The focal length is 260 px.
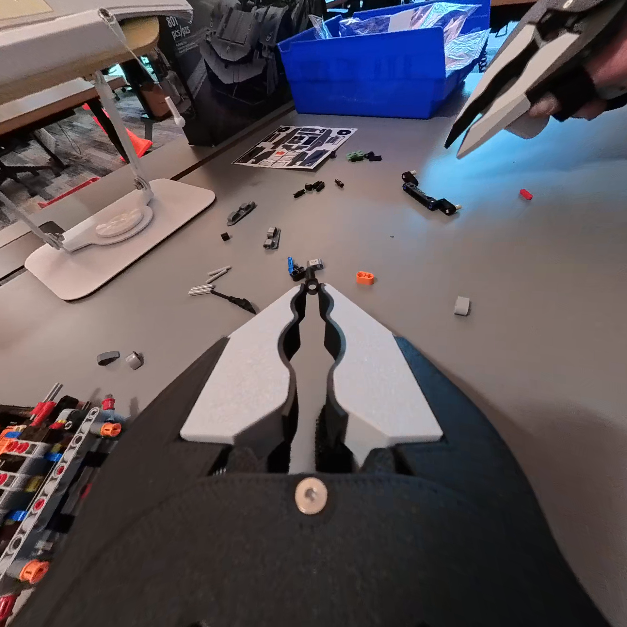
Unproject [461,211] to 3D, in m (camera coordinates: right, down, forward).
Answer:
(0.153, -0.105, 0.271)

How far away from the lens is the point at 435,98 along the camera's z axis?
38.7 centimetres

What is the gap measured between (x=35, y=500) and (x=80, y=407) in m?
0.07

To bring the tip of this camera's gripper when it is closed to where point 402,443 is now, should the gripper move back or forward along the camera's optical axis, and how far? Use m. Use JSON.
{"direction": "back", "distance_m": 0.089}

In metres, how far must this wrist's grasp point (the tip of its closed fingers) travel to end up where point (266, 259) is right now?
0.14

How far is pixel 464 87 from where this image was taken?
1.541 ft

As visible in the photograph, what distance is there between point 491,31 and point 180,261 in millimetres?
1824

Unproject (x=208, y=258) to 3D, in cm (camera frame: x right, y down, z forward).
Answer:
(-11.8, -6.2, 29.4)

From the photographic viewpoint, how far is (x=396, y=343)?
92mm

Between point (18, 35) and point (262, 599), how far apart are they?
0.38m

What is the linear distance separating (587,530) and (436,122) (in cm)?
48.8

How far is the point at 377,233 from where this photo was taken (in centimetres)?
27.3

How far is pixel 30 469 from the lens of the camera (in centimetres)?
14.9

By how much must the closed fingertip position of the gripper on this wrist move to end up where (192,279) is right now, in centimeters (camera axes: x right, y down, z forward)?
(-12.7, -2.0, 12.5)

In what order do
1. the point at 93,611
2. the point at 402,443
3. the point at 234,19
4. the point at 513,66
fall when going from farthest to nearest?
the point at 234,19 → the point at 513,66 → the point at 402,443 → the point at 93,611

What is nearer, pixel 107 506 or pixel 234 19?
pixel 107 506

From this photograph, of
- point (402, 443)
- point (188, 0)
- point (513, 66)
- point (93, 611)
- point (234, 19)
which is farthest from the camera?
point (234, 19)

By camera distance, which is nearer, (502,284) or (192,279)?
(502,284)

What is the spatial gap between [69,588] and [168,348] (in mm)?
204

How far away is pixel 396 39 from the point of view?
35.8 cm

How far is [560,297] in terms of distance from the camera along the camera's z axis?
19.6 centimetres

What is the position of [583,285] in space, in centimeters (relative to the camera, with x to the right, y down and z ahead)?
(20.4, -2.1, 19.9)

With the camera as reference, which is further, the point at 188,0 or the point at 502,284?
the point at 188,0

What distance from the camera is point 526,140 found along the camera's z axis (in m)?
0.33

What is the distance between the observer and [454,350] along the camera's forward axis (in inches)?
7.30

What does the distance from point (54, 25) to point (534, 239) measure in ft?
1.47

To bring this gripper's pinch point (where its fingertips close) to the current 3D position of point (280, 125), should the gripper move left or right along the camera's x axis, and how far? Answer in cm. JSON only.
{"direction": "left", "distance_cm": 6.3}
